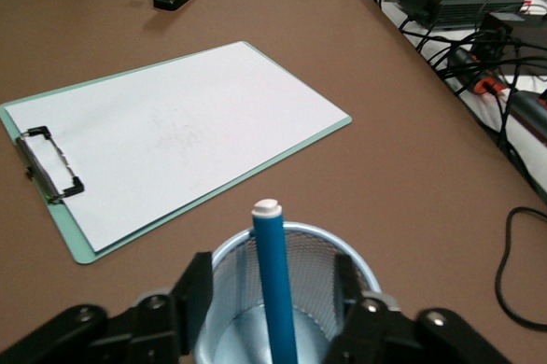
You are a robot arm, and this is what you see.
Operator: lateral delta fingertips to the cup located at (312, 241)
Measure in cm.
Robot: Seen from the wrist camera, the cup located at (312, 241) is offset from the fingertips by 1.8 cm right.
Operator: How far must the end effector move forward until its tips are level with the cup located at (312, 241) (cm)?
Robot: Projected onto the approach axis, the distance from the fingertips to the cup located at (312, 241) comes to 3.4 cm.
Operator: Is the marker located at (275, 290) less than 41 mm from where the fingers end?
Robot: Yes
